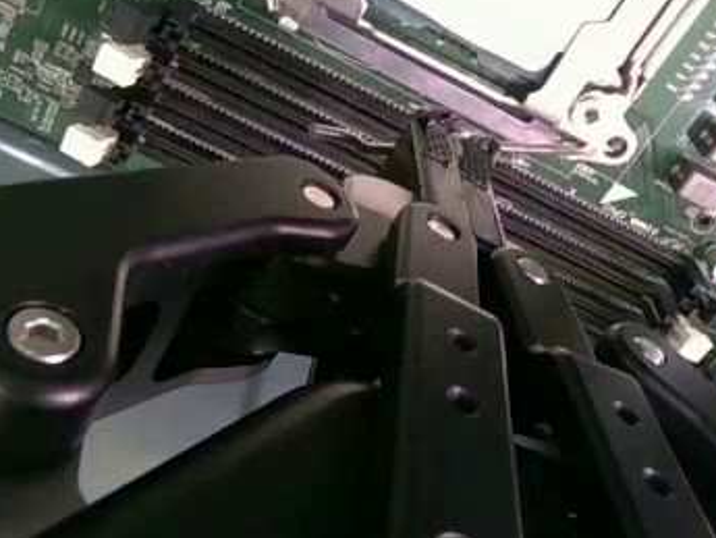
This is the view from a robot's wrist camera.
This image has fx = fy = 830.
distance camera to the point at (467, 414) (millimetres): 84
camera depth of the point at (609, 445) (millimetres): 88
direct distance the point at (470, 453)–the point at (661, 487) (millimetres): 24
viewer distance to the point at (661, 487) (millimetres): 87
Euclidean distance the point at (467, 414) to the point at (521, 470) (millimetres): 13
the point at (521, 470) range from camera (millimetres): 92
